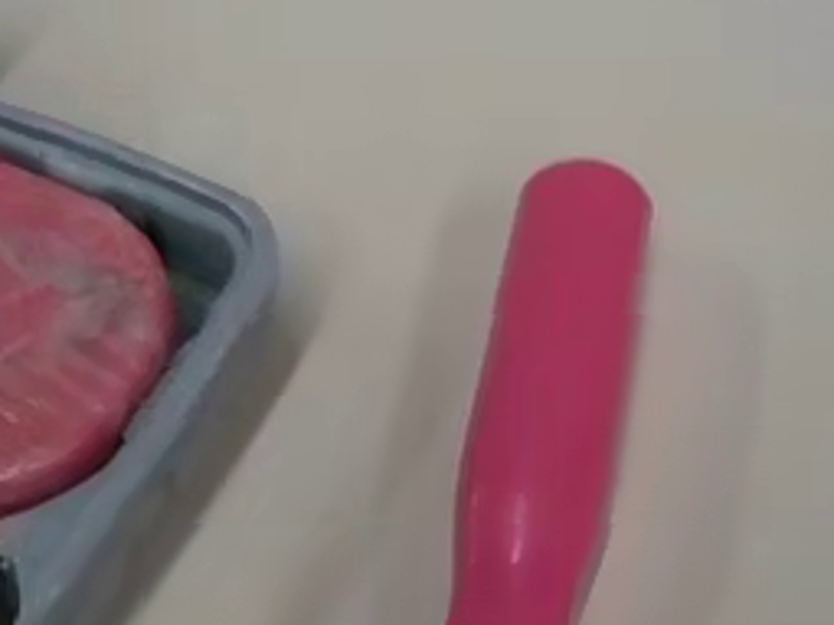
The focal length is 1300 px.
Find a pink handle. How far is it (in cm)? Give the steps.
Position in the image: (554, 391)
Edges: (470, 437), (615, 462)
Span in pixels = sqrt((615 - 470)^2 + (462 - 437)^2) = 147 px
Real span: about 2.0 cm
Depth = focal length * real span / span in pixels = 1300 * 2.0 / 147 = 17.7 cm
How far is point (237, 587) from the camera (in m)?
0.17
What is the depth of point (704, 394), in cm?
18.6
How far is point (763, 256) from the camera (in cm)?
19.8
